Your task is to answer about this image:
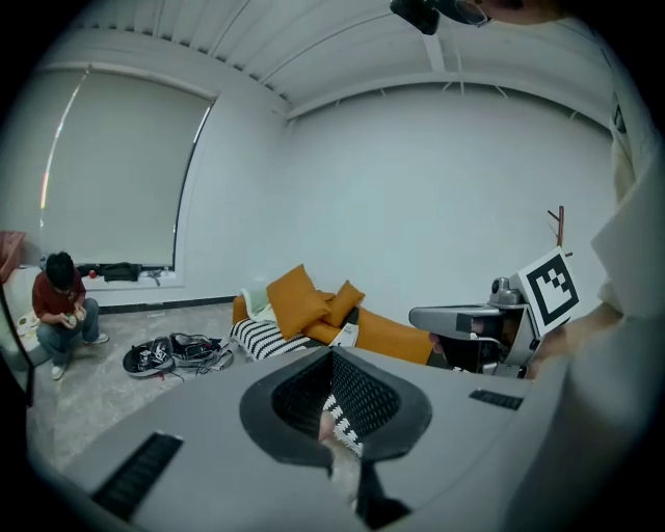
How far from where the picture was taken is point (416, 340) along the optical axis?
2.768ft

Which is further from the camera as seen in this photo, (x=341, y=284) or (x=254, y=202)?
(x=254, y=202)

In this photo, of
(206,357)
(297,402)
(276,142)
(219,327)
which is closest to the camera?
(297,402)

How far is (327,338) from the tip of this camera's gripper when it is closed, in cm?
109.3

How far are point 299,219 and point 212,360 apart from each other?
153.3cm

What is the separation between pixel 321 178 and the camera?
58.27 inches

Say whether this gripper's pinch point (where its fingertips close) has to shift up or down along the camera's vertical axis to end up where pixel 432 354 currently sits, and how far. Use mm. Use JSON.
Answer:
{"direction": "down", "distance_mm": 478}

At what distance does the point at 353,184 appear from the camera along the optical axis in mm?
1286

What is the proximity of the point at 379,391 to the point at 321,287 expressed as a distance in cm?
141.0

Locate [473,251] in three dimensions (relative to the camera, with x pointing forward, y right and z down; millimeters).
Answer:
(810, 904, -94)

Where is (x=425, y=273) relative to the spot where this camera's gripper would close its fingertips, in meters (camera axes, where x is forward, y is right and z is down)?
(0.876, 0.629, -0.004)

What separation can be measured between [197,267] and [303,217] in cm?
138.4

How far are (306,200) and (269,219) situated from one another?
2.040ft

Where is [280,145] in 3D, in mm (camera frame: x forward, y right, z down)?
(1814, -728, -1681)

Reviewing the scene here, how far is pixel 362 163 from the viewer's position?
1244mm

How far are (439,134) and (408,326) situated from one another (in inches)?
58.39

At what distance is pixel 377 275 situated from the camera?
117.0 centimetres

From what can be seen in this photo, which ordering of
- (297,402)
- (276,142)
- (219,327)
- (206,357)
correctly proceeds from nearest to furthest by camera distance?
(297,402) → (206,357) → (219,327) → (276,142)

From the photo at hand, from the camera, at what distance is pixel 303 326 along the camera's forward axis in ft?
3.446

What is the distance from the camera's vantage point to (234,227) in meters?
1.737

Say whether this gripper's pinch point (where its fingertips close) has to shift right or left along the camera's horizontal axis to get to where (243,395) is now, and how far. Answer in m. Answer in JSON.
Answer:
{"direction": "left", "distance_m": 0.043}

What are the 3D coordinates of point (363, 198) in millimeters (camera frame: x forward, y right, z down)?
(1241, 256, -566)

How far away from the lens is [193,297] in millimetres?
1545

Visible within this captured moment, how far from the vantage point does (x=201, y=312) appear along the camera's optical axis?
4.995ft

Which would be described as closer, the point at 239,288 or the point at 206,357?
the point at 206,357

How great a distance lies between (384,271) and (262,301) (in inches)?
39.62

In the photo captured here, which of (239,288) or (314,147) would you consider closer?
(314,147)
